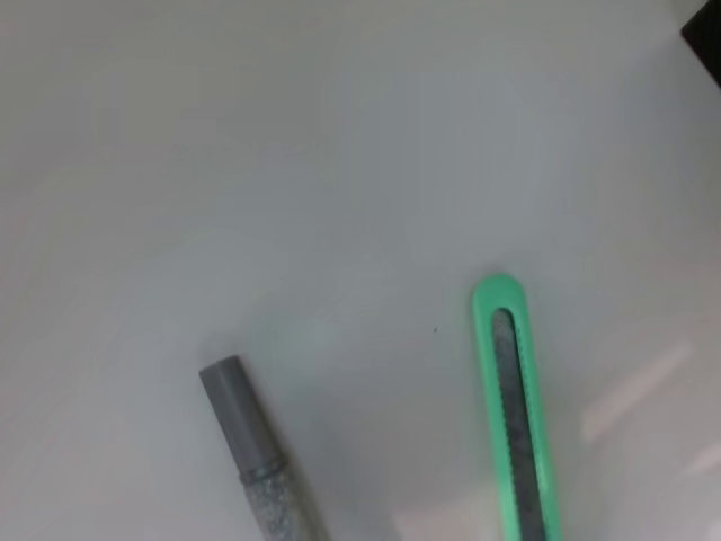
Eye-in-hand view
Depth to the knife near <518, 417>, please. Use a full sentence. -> The z-distance from the camera to the knife near <518, 417> is 19.0 centimetres.
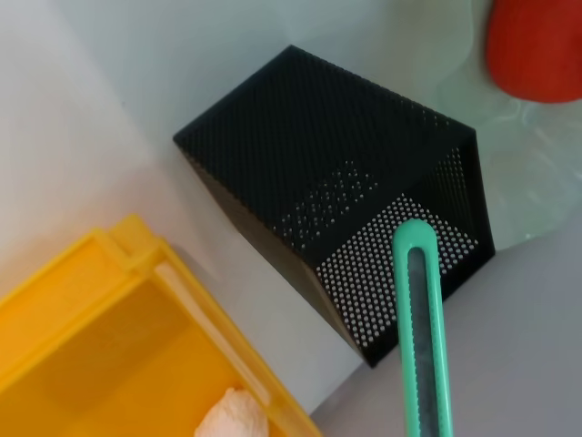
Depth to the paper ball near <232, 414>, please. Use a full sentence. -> The z-distance from the camera to the paper ball near <232, 414> is 31.8 centimetres.
